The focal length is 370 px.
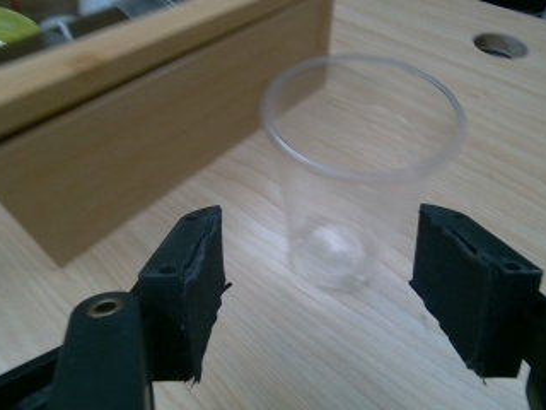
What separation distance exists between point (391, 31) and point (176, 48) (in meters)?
0.260

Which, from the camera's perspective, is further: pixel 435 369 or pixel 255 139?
pixel 255 139

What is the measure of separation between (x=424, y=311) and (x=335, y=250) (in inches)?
2.34

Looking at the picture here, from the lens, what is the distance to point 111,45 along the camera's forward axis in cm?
16.4

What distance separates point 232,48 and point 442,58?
0.711ft

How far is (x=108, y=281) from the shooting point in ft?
0.627

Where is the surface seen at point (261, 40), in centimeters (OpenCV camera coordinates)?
(-0.6, -9.7, 21.9)

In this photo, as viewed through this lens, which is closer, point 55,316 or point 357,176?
point 357,176

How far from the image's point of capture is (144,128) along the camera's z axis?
189 millimetres

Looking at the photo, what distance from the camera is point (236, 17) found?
0.196 m

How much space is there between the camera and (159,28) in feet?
0.572

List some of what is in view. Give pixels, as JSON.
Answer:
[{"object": "cup", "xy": [354, 171]}]

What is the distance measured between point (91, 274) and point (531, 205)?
0.255 meters

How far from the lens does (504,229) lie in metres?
0.207

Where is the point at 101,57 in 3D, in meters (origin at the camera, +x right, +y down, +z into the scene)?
(-0.072, -0.062, 0.159)

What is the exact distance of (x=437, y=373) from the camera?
160 mm

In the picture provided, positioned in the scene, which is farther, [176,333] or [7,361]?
[7,361]

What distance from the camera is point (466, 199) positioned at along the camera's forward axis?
0.222 meters
